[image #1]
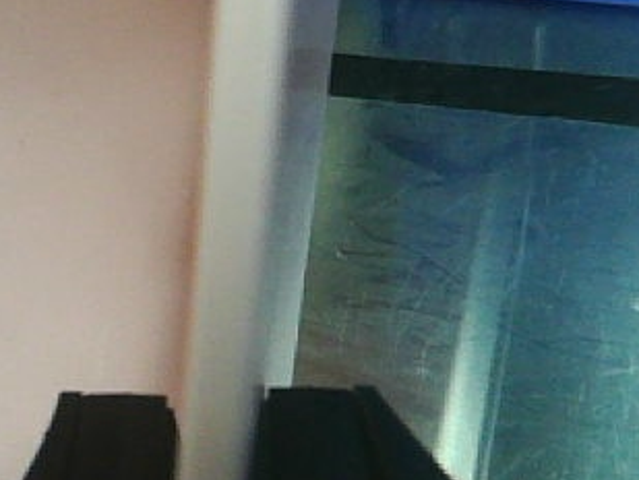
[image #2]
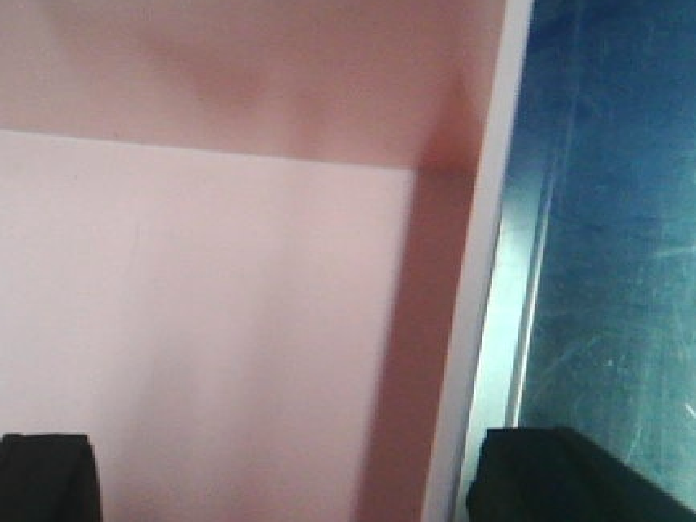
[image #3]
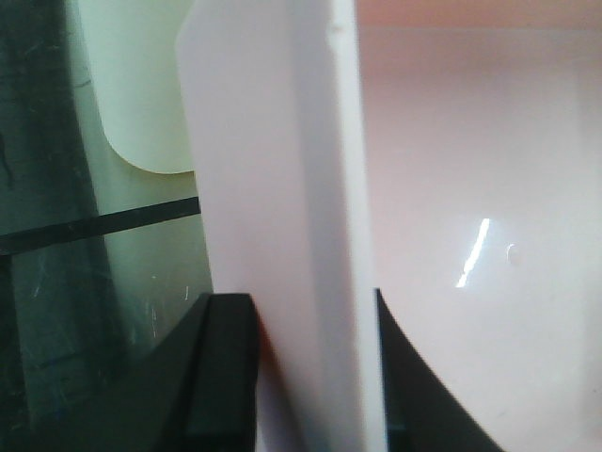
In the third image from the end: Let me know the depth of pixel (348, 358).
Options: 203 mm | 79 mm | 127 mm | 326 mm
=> 326 mm
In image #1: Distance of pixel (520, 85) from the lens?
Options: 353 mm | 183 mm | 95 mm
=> 353 mm
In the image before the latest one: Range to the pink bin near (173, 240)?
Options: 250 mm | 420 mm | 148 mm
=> 250 mm
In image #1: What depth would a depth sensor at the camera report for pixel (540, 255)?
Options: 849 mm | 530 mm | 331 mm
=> 331 mm
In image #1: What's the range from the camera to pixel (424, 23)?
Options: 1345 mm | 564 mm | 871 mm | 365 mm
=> 365 mm
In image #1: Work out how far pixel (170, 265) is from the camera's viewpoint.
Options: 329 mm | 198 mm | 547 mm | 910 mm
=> 198 mm
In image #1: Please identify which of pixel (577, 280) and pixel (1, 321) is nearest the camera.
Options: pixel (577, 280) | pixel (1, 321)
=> pixel (1, 321)
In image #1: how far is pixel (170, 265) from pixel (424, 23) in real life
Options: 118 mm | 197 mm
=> 197 mm
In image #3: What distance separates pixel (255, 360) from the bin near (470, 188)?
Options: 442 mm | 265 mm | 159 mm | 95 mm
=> 159 mm
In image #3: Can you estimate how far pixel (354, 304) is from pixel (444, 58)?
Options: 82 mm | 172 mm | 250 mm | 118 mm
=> 172 mm
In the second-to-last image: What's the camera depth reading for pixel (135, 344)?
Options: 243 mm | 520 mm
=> 243 mm
